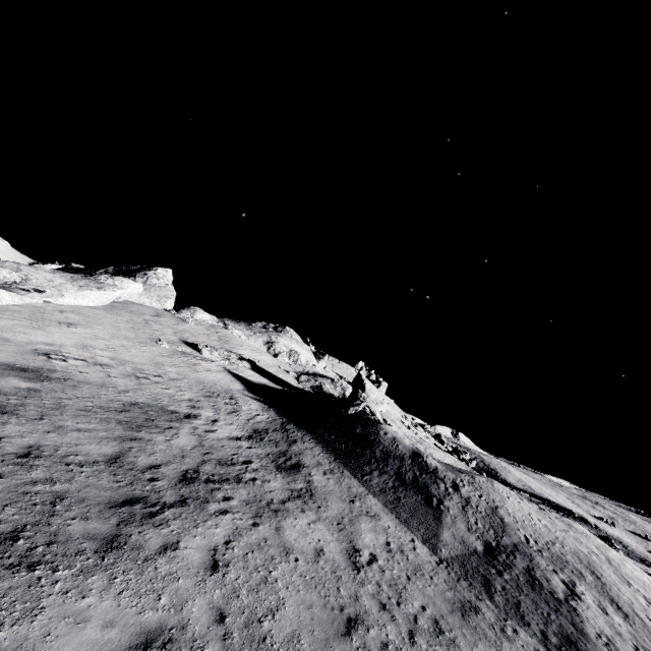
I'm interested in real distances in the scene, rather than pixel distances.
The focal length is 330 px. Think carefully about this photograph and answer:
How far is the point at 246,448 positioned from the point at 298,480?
3160mm

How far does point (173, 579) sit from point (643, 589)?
2093 centimetres

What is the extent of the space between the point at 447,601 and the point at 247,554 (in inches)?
227

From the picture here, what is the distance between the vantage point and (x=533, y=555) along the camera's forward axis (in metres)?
13.4

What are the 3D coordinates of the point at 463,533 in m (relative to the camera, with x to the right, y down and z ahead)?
(5.67, 8.56, 13.39)

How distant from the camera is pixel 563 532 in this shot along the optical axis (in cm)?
1747

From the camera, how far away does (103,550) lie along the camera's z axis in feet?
20.4

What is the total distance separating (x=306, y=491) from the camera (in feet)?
42.6

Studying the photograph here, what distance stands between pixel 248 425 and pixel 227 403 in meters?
3.11

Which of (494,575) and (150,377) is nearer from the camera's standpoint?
(494,575)

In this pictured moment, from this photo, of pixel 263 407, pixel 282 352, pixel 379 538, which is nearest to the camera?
pixel 379 538

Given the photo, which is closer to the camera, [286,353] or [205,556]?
[205,556]

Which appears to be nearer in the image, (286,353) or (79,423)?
(79,423)

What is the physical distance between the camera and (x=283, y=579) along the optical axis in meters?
7.36

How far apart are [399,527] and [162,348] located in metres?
20.9

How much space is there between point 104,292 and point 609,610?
36691 millimetres

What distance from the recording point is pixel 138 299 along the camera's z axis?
37625 mm

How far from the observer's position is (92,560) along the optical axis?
19.3ft

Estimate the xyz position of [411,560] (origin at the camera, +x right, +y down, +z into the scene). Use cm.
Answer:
(280, 766, 1059)

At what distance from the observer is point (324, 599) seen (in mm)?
7191

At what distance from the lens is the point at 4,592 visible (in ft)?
15.4

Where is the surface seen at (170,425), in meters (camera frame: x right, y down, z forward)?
(-6.83, 4.41, 14.33)

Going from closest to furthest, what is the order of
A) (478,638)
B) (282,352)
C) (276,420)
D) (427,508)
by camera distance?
(478,638) → (427,508) → (276,420) → (282,352)
